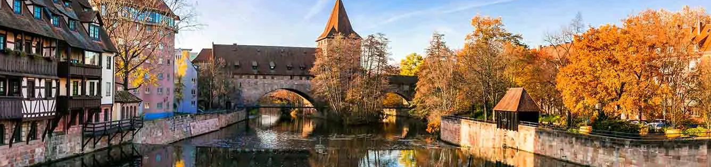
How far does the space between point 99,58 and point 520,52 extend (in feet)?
87.1

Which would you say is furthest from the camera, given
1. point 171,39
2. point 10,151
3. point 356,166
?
point 171,39

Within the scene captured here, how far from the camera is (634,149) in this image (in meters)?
21.9

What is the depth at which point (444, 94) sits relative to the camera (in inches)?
1598

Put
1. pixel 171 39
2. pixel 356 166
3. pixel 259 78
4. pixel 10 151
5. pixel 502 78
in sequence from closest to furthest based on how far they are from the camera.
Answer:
1. pixel 10 151
2. pixel 356 166
3. pixel 502 78
4. pixel 171 39
5. pixel 259 78

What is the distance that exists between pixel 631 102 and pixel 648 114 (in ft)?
11.7

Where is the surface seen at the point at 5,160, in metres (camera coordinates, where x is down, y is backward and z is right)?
(2.76, -21.06, -12.52)

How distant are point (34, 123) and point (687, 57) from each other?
1259 inches

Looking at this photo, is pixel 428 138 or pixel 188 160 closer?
pixel 188 160

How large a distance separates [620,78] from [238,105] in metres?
45.4

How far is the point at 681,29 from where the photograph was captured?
137 ft

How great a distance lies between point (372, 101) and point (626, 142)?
3444cm

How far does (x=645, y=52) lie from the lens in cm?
2574

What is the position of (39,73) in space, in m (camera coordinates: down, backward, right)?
(-0.38, -22.76, -12.24)

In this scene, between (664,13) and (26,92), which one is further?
(664,13)

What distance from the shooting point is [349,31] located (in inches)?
2644

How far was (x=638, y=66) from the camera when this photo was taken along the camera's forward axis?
25.6 metres

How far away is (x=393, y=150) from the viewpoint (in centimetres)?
3281

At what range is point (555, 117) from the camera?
109 ft

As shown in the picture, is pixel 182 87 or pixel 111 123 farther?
pixel 182 87

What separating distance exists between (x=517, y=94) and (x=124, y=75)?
22.1m

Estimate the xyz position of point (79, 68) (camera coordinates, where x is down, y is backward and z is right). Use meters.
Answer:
(-0.67, -25.78, -12.16)

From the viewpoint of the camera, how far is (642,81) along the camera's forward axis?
26.5m
